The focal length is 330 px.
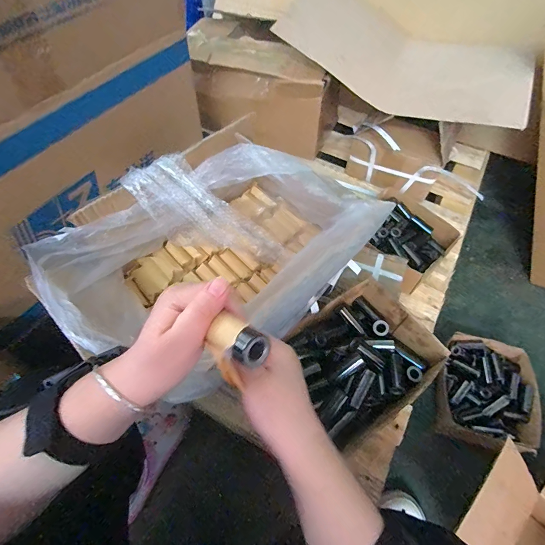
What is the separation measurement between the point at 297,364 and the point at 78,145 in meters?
0.484

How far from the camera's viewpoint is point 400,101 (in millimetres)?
744

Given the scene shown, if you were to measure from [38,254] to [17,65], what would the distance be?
225 mm

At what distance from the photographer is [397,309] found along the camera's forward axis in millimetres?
481

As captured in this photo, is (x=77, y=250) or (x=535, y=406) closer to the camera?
(x=77, y=250)

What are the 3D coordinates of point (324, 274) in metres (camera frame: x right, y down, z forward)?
(0.061, 0.002, 0.388)

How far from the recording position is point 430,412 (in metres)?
0.674

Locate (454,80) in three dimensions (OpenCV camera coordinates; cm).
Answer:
(40.8, -43.2, 74.1)

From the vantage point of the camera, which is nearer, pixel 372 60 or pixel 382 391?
pixel 382 391

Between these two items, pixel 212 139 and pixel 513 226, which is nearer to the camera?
pixel 212 139

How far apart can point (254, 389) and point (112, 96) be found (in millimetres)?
514

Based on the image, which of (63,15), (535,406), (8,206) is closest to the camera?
(63,15)

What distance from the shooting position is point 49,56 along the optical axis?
0.418 metres

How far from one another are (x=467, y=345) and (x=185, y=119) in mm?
747

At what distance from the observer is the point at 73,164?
20.50 inches

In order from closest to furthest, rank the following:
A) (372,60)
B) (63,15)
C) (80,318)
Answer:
(80,318) < (63,15) < (372,60)

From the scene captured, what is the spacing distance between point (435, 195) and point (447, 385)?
0.460 metres

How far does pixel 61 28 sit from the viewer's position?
0.411 metres

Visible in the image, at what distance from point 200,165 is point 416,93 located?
1.915ft

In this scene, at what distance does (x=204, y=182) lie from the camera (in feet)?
1.494

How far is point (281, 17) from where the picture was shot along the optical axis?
0.834 m

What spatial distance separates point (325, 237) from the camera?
0.382 metres

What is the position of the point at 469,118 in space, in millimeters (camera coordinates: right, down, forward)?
(400, -312, 671)
